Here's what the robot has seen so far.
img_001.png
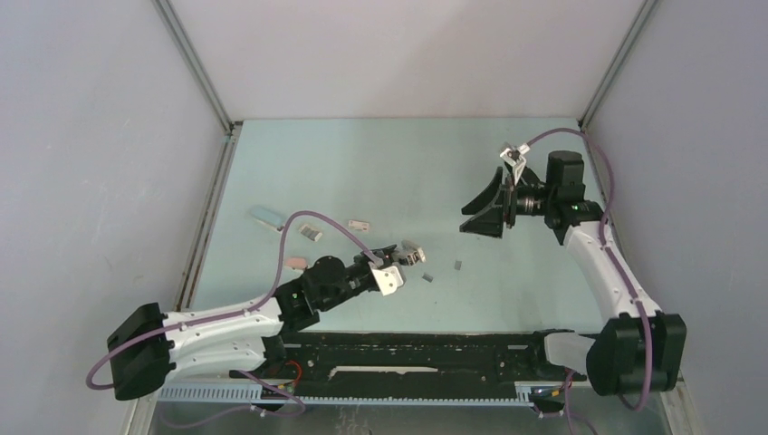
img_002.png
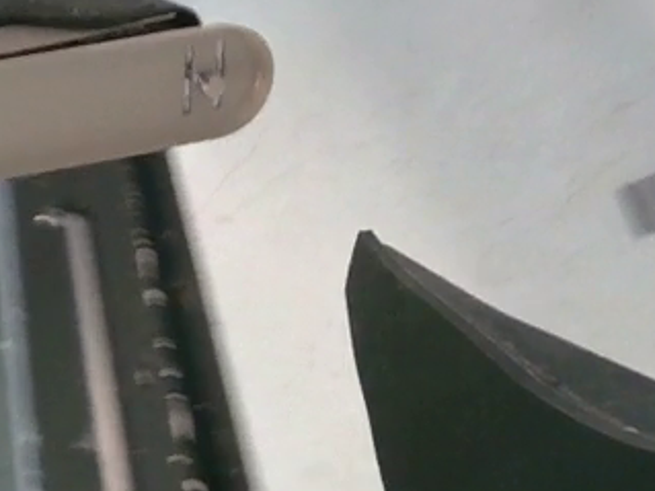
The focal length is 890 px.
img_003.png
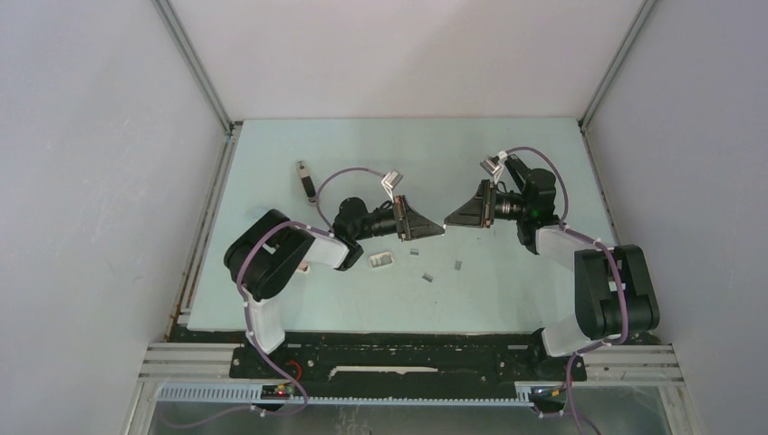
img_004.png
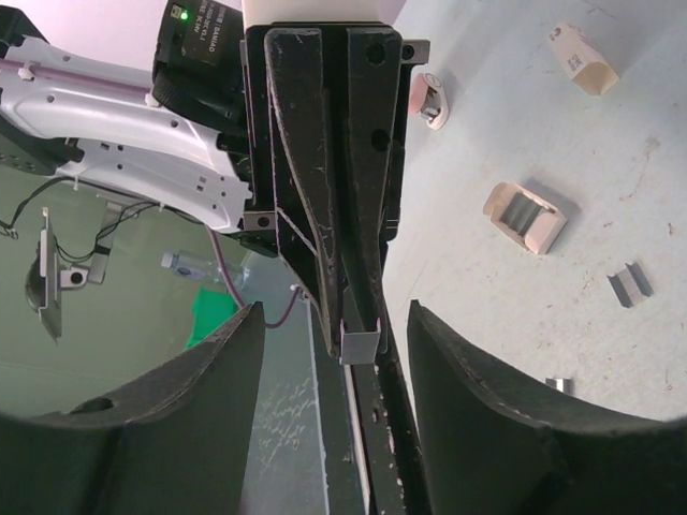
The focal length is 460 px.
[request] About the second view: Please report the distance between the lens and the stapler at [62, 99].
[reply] around 24.2 centimeters
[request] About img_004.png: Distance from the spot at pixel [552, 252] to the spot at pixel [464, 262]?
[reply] around 8.8 centimeters
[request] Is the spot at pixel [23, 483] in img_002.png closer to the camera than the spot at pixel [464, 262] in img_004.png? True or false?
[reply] false
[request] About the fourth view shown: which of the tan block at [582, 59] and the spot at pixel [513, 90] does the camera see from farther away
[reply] the spot at pixel [513, 90]
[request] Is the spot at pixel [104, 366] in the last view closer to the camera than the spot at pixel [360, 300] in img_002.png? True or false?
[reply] false
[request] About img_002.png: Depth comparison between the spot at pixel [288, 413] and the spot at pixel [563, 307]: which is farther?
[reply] the spot at pixel [288, 413]
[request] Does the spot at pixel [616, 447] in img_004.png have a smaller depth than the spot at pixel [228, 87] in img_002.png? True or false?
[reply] true
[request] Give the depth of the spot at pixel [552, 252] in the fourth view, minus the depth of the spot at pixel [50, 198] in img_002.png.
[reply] -27.2 centimeters
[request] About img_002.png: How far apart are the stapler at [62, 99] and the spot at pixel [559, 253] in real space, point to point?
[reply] around 21.7 centimeters
